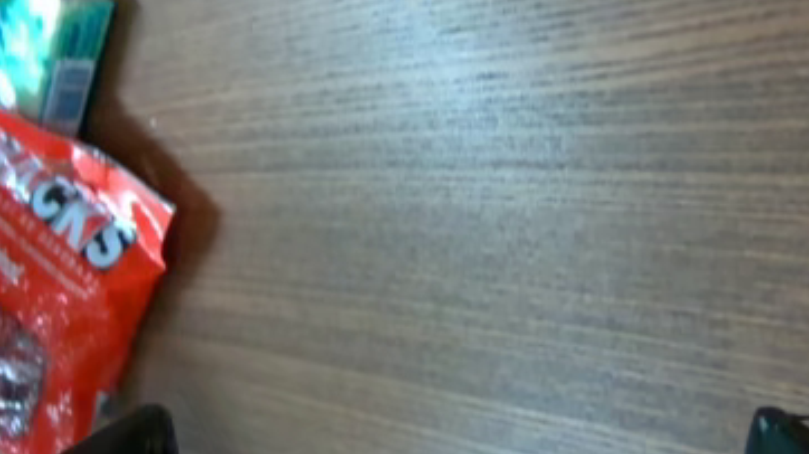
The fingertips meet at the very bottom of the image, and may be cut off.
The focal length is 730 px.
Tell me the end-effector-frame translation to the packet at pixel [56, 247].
It's 0.163 m to the left, 0.075 m down and 0.178 m forward in the gripper's frame.
